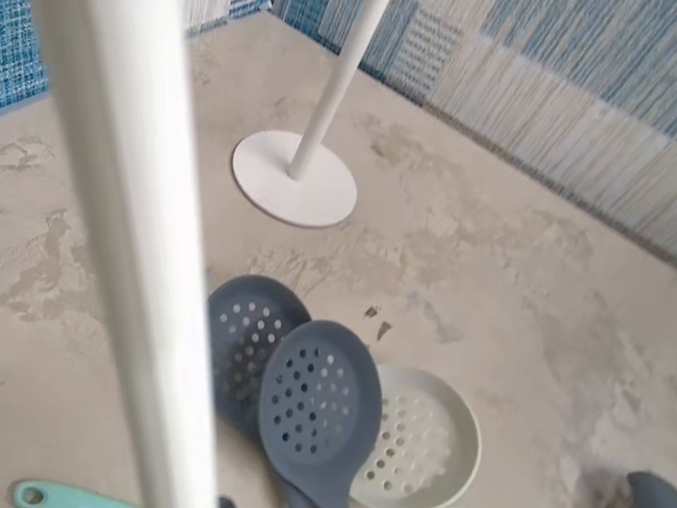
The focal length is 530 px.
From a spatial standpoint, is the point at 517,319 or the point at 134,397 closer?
the point at 134,397

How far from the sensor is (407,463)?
0.398 m

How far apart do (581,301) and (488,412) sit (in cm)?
19.9

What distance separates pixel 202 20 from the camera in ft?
2.417

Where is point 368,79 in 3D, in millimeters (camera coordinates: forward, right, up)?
(785, 34, 234)

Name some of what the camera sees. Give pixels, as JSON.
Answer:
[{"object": "handle", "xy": [114, 87]}]

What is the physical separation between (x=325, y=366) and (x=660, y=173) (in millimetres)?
537

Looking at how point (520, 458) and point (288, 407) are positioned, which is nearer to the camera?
point (288, 407)

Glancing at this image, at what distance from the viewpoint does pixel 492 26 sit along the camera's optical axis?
2.454 ft

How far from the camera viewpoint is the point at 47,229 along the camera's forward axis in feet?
1.373

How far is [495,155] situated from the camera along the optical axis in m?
0.824

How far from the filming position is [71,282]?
400mm

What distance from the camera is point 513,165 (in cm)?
81.8

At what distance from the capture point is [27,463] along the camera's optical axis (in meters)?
0.309

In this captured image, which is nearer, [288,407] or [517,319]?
[288,407]

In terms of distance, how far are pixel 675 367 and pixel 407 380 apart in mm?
315

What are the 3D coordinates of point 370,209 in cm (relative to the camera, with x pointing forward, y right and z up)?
(60.3, 2.7, 4.6)

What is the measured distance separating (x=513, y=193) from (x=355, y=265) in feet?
0.884
